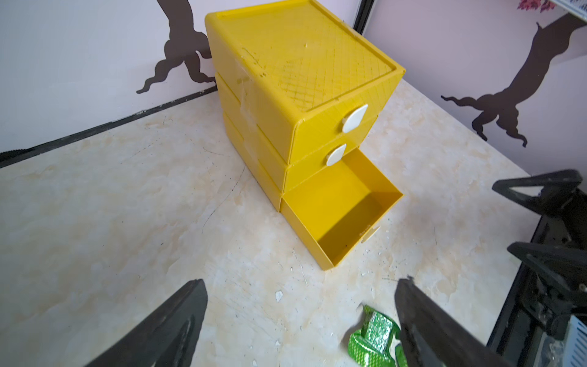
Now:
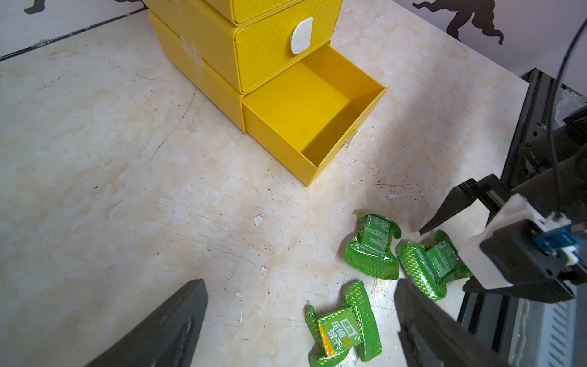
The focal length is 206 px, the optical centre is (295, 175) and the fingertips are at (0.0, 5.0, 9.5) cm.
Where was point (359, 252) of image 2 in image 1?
[360, 345]
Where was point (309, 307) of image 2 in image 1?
out of view
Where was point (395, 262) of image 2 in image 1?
[393, 364]
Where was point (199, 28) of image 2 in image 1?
[261, 148]
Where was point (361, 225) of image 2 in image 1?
[366, 319]
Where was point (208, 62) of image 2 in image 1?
[261, 164]
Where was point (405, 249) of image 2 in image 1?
[403, 352]
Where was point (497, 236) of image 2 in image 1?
out of view
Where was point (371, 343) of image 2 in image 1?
out of view
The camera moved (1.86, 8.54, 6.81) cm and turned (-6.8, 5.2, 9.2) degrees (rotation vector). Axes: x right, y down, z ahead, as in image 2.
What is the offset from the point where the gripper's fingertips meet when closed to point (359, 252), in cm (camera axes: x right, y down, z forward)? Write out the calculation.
Match in image 1: (360, 345)
Lens distortion: small, but non-square pixels can throw off triangulation
Depth by eye ~ 25.5 cm
Right of the camera ~ 7.9 cm
Down from the camera ~ 8.9 cm
From the fingertips = (right, down, depth) - fingertips = (7.9, 8.9, 25.5) - (0.0, 5.0, 9.5) = (7.9, 3.9, 16.0) cm
Between the fingers? no
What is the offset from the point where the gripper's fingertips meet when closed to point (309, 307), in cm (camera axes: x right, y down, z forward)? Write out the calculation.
Match in image 1: out of view, so can't triangulate
Depth by eye ~ 22.8 cm
Right of the camera ~ 1.5 cm
Down from the camera ~ 13.7 cm
From the fingertips = (right, down, depth) - fingertips = (1.5, 13.7, 22.8) - (0.0, 5.0, 9.5) = (1.5, 8.7, 13.3) cm
Between the fingers? no
